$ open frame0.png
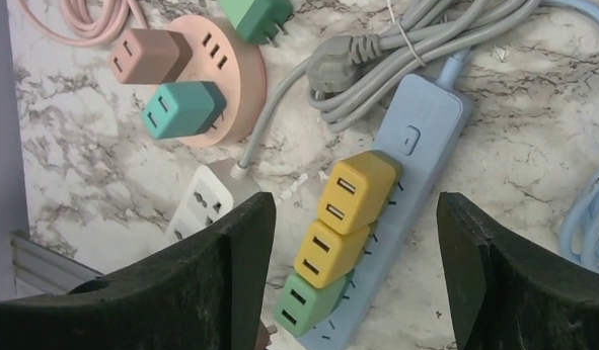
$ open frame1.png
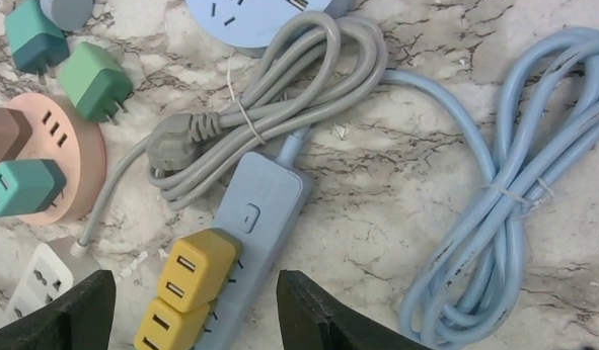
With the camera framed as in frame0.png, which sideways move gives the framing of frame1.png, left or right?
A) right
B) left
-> A) right
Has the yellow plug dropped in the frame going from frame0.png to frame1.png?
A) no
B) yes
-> B) yes
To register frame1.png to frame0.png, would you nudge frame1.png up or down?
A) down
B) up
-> B) up
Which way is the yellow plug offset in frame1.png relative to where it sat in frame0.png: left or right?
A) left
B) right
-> A) left
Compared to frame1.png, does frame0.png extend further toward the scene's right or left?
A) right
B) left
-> B) left
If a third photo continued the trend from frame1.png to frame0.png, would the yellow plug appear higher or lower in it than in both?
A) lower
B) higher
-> B) higher
